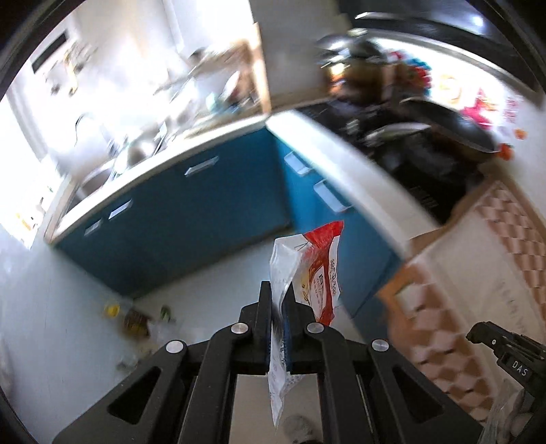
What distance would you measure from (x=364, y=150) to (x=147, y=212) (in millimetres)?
856

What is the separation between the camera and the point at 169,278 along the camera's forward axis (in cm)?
116.1

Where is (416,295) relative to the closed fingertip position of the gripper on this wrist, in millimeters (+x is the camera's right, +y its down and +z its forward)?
(266, 89, 173)

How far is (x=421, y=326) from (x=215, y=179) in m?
0.85

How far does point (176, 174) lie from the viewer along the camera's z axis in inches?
28.55

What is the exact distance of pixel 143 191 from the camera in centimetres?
70.0

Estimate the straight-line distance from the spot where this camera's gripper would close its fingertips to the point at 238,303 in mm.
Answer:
1023

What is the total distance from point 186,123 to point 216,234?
1.933 ft

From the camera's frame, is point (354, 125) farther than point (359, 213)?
Yes

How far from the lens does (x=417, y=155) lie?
1.381ft

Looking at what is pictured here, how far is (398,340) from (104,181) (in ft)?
4.58

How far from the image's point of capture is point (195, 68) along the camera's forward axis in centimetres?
55.0

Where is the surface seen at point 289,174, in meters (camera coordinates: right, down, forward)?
(0.066, -0.223, 0.822)

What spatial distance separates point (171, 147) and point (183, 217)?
324 mm

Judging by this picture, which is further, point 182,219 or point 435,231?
point 182,219

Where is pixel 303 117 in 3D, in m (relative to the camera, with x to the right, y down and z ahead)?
(0.110, -0.403, 0.667)

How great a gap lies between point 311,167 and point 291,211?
1.595ft

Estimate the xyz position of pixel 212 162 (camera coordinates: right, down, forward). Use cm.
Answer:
(-23.8, -25.9, 75.5)

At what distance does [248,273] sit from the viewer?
1167 millimetres

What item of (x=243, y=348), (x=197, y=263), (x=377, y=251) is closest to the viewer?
(x=243, y=348)

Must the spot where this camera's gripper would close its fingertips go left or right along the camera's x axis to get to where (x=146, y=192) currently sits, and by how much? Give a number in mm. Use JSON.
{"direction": "left", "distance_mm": 511}

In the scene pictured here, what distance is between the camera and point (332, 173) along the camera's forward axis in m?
0.48

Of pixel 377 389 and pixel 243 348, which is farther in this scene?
pixel 243 348

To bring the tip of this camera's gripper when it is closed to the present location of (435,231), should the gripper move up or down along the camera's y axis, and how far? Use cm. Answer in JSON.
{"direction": "up", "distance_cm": 3.0}

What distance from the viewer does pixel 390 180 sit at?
0.42m

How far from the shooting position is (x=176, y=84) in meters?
0.57

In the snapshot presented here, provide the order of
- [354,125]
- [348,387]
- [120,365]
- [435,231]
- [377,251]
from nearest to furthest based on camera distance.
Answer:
[348,387] < [435,231] < [377,251] < [354,125] < [120,365]
